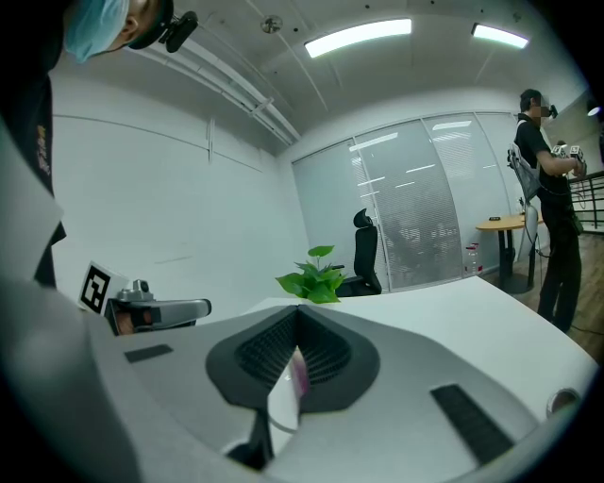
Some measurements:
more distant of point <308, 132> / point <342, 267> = point <308, 132>
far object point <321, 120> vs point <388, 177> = point <321, 120>
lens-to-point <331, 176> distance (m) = 2.1
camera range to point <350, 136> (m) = 1.9
